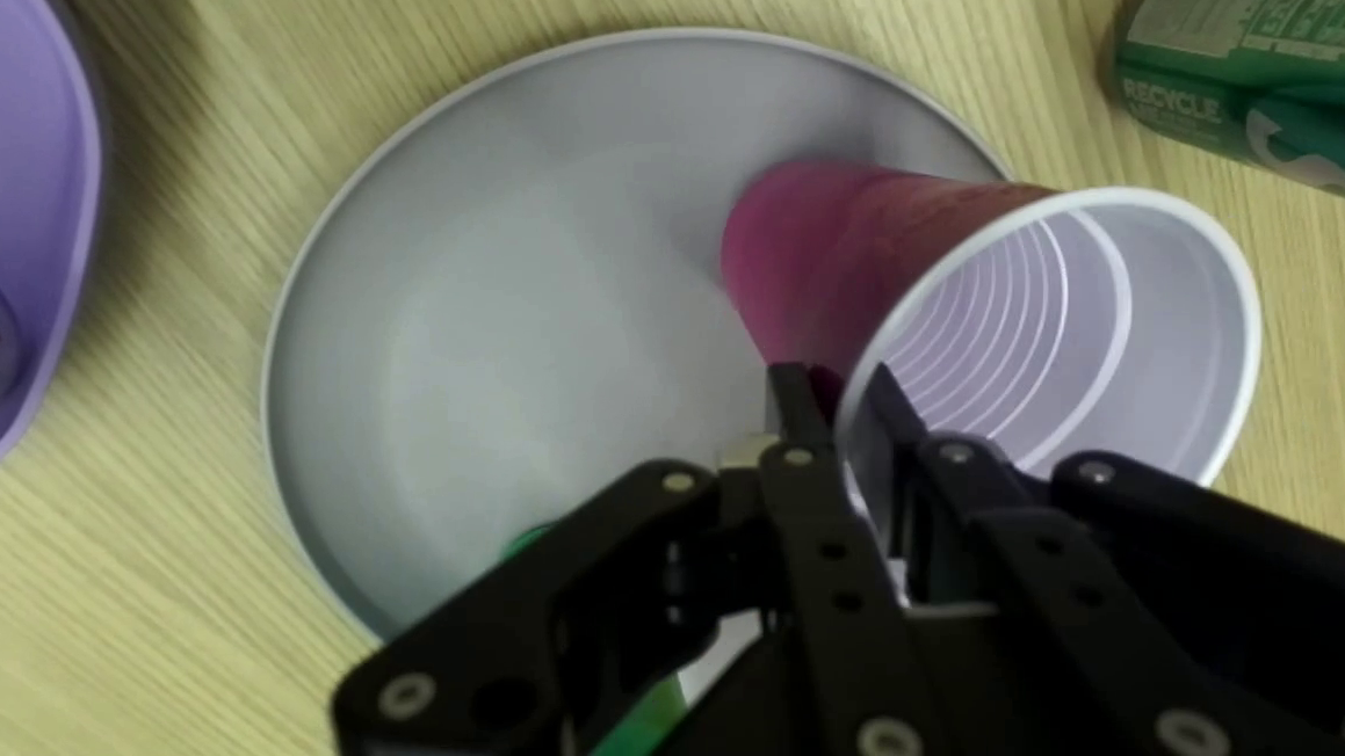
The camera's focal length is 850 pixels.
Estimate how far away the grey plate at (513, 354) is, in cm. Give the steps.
Real span: about 23.3 cm
Edges: (268, 446), (924, 96)
Span in the image = sqrt((924 - 268)^2 + (446 - 96)^2) = 744 px
Distance from the camera = focal length * real span / span in the image = 850 * 23.3 / 744 = 26.6 cm
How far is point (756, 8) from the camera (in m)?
0.238
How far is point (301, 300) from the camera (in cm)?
25.7
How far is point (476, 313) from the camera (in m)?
0.268
